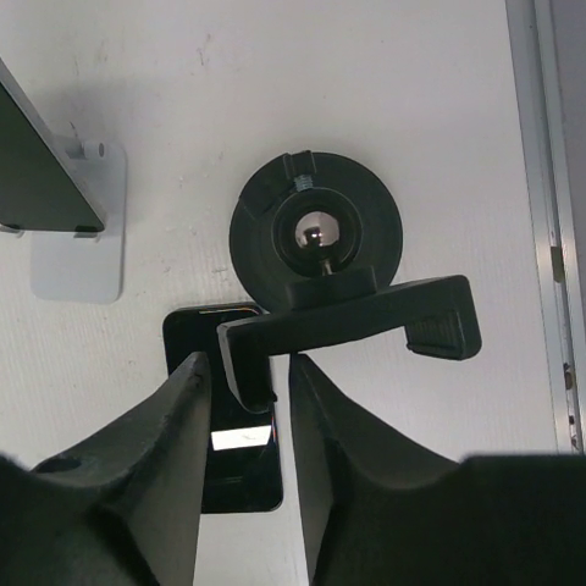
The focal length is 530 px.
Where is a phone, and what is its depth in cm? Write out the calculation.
Location: (241, 473)
Edges: (209, 306), (237, 512)
Apparent span = sqrt((237 - 209)^2 + (512 - 306)^2) = 208 px
True span: about 14.7 cm
Depth = focal length * true span / apparent span = 530 * 14.7 / 208 = 37.5 cm
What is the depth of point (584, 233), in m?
0.34
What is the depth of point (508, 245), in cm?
34.0
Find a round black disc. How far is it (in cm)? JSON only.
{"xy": [346, 192], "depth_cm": 33.2}
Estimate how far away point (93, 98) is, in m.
0.36
